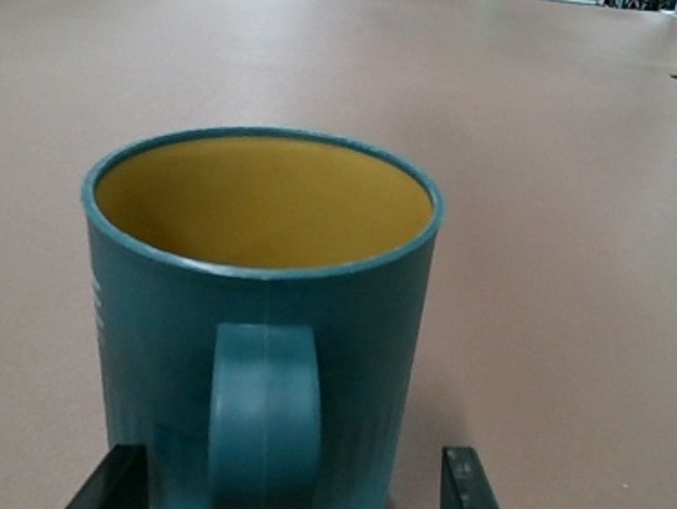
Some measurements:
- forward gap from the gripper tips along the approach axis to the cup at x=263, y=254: 4.5 centimeters
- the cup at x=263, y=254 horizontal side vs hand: Left
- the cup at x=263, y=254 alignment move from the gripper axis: Left: 1.2 centimeters, then up: 4.5 centimeters
